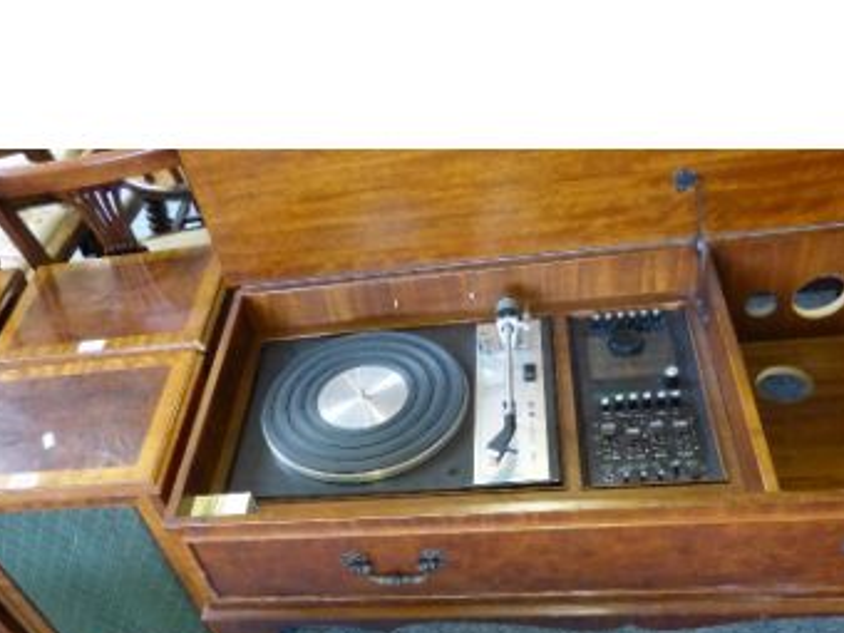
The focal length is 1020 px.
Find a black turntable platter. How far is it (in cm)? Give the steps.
Pixel: (361, 415)
Edges: (239, 443), (470, 390)
Size in pixels = √((470 - 239)² + (443 - 390)²) = 237 px
Actual size ≈ 31.9 cm
Depth = focal length · actual size / size in pixels = 1020 · 31.9 / 237 = 137.3 cm
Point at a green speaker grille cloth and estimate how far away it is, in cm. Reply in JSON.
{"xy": [98, 584], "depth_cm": 163.0}
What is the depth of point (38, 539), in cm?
154.1
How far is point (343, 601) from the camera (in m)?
1.332
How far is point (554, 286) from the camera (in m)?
1.438
